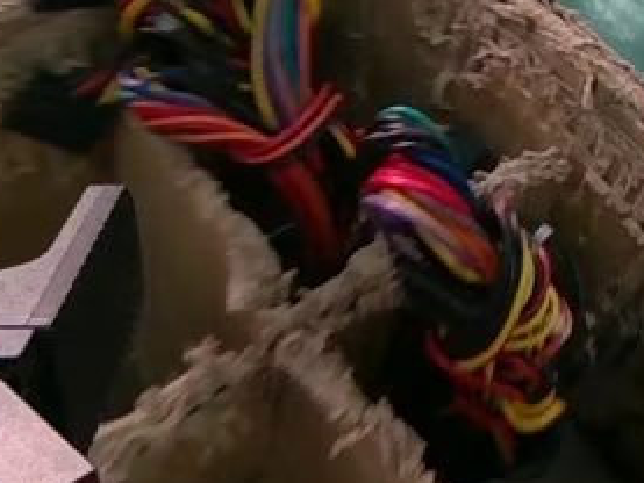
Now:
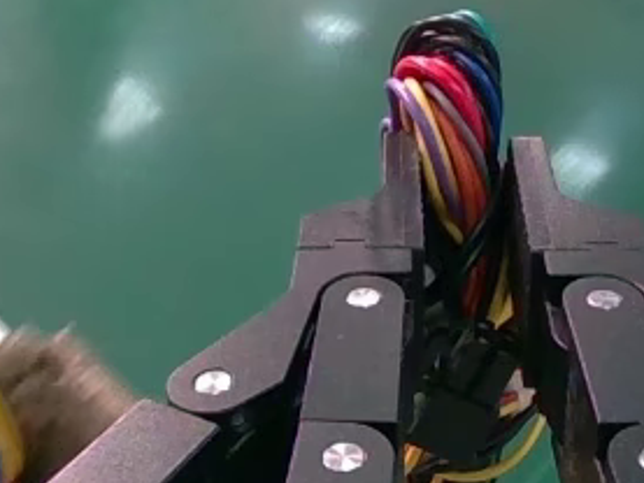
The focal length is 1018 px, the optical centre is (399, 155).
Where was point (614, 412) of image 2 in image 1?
on the gripper
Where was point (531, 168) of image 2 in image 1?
moved
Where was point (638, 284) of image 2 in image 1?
on the gripper
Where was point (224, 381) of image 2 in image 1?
on the gripper
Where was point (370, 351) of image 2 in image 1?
on the gripper
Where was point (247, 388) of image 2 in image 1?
on the gripper
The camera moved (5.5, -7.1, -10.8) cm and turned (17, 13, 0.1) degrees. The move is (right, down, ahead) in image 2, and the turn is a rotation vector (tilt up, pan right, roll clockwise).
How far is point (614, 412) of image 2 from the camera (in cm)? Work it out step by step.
Same point in image 1: it moves with the camera, so can't triangulate
Depth by eye ≈ 9.3 cm
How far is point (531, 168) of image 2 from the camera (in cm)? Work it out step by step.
Same point in image 1: it moved, so can't triangulate
Depth by eye ≈ 14.3 cm
